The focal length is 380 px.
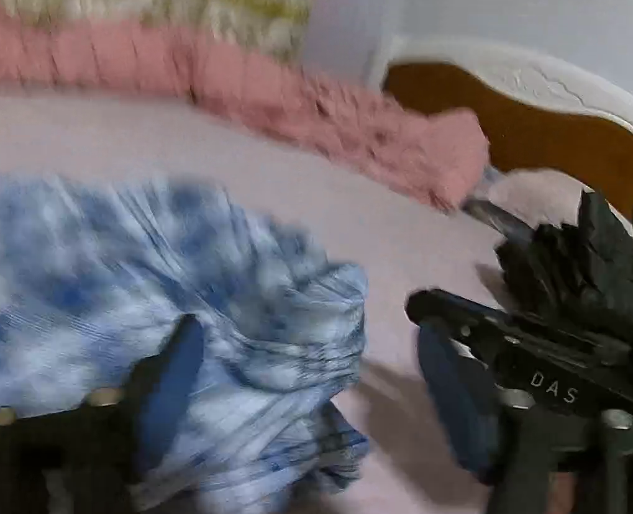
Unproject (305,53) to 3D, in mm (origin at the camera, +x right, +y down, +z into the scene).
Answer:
(-39, -814, 1378)

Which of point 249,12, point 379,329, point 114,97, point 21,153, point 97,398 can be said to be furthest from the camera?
point 249,12

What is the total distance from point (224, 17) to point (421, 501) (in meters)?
1.336

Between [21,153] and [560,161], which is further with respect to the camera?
[560,161]

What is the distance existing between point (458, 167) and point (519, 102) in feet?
1.821

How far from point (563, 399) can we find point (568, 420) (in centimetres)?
5.1

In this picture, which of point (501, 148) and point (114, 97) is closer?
point (114, 97)

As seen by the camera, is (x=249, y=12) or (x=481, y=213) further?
(x=249, y=12)

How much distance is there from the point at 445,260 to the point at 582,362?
427 mm

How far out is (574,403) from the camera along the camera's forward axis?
107 mm

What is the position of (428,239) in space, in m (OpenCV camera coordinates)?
(0.184, -0.027, 0.608)

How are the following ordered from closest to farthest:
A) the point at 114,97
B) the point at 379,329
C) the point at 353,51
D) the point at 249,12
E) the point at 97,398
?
the point at 97,398 → the point at 379,329 → the point at 114,97 → the point at 249,12 → the point at 353,51

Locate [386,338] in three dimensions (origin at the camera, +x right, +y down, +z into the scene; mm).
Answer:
(61, 72, 328)

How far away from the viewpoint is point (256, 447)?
130 mm

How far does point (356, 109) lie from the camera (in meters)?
0.936

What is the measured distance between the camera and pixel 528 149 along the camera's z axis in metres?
1.084

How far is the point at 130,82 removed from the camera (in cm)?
79.5

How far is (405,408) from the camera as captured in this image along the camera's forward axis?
253mm

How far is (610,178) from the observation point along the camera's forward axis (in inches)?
34.42

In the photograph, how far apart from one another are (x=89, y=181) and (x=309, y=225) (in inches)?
11.33

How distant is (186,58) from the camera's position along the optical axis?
877 millimetres

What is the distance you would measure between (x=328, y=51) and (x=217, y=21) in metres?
0.541

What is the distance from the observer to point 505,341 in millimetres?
141
